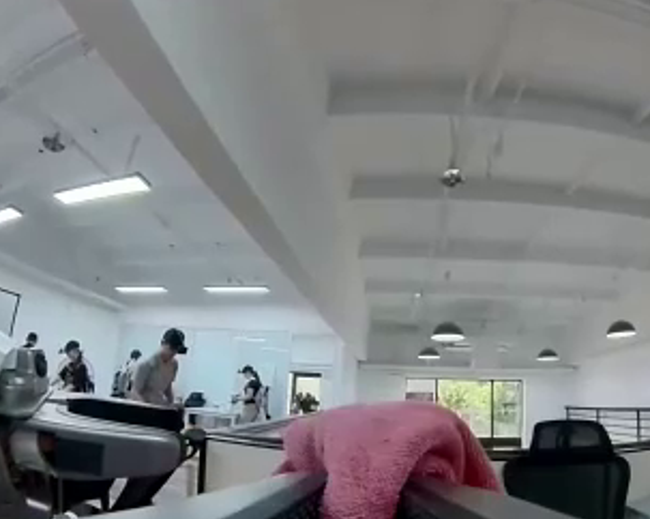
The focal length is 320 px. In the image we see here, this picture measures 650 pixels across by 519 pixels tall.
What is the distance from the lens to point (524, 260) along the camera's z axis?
4.88 metres

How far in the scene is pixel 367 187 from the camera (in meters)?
4.12

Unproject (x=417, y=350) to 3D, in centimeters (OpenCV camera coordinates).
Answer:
(209.8, 205.3, 694.9)

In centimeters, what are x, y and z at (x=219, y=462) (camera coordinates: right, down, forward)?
(-49.4, 88.0, 124.4)

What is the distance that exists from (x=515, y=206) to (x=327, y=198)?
2694mm

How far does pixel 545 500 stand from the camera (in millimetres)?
831

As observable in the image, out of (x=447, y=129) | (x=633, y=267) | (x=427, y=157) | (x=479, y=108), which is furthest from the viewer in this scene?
(x=633, y=267)

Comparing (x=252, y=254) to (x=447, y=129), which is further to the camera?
(x=252, y=254)

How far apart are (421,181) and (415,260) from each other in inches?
69.46

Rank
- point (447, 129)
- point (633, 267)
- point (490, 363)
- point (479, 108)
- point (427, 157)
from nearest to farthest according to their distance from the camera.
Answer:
point (479, 108), point (447, 129), point (427, 157), point (633, 267), point (490, 363)

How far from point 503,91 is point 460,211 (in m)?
2.06

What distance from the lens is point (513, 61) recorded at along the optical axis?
86.28 inches

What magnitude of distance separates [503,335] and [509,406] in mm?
1629

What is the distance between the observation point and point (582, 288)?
540.1 cm

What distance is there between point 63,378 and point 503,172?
21.451 feet

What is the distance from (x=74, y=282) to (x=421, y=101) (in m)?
6.63

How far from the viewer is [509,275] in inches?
221.16

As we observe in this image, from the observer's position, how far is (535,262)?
4819 mm

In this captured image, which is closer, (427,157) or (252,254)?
(427,157)

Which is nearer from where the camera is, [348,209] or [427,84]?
[427,84]

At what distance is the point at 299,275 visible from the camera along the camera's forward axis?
8.963 feet

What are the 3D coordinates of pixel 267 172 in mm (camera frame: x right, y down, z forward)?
(-328, -493, 1848)

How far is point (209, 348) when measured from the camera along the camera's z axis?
20.251 feet
